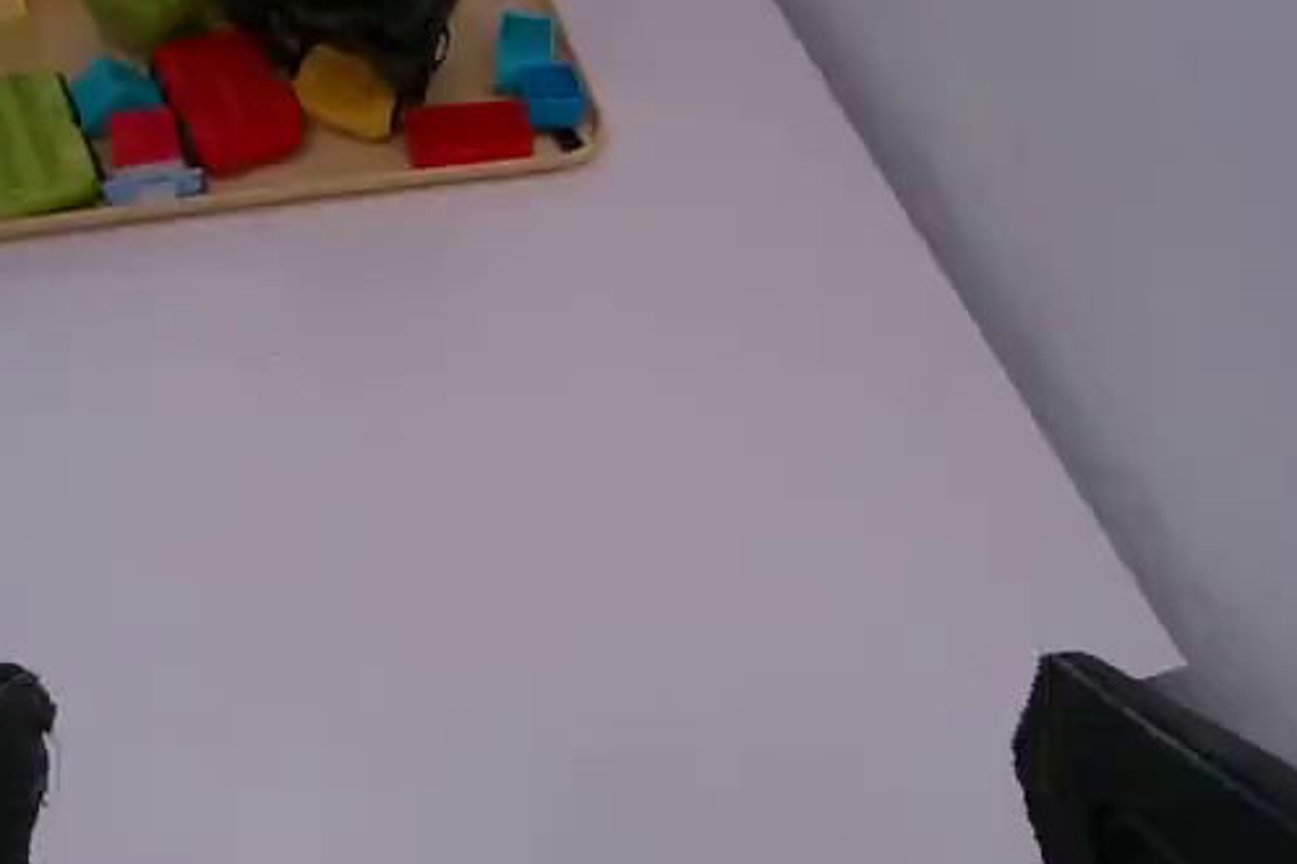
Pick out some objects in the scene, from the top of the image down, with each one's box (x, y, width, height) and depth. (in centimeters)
- blue block: [496, 8, 60, 83]; 58.5 cm
- blue block: [70, 55, 97, 83]; 52.2 cm
- blue block: [517, 63, 70, 68]; 55.4 cm
- red block: [107, 107, 76, 63]; 50.5 cm
- blue block: [104, 164, 100, 42]; 50.1 cm

